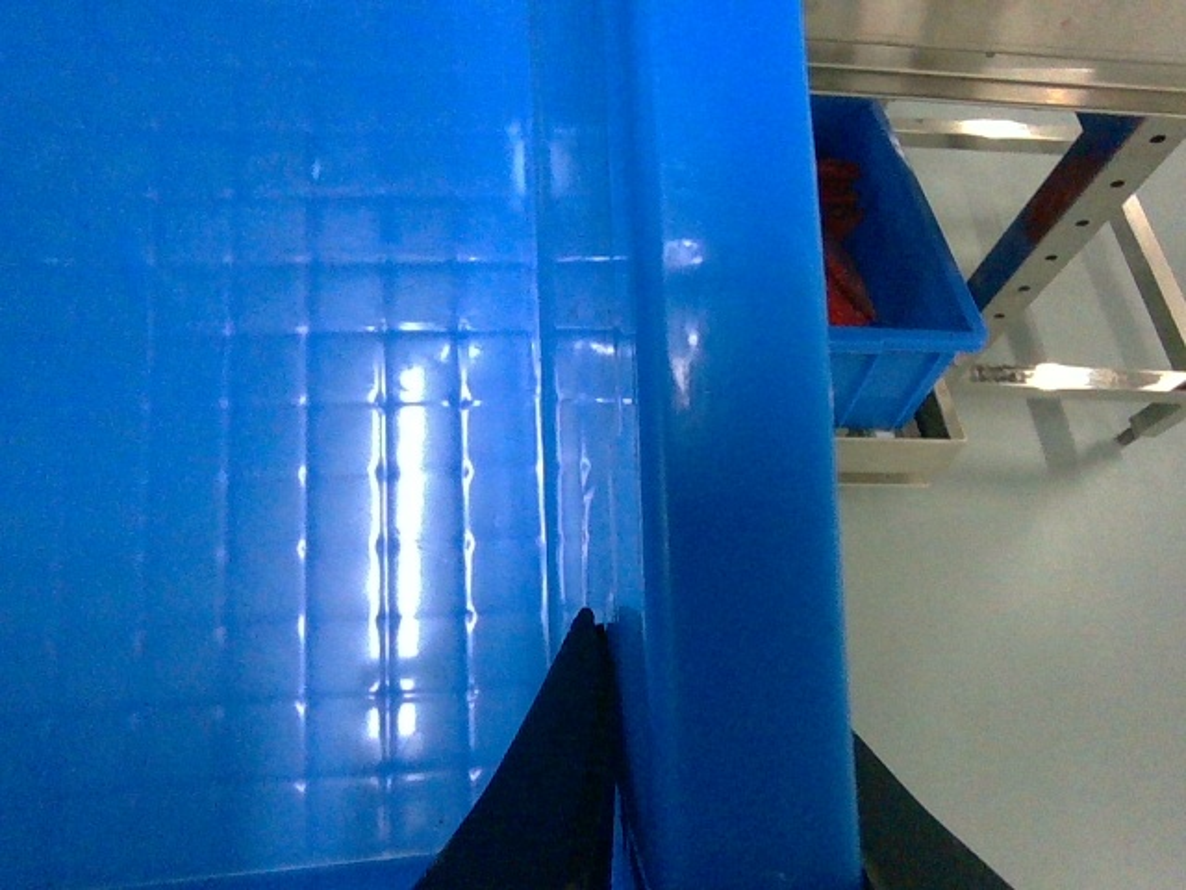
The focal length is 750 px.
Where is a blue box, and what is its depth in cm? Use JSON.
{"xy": [886, 362], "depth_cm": 81.9}
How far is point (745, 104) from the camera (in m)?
0.066
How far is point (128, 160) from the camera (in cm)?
22.6
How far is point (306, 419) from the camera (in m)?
0.213
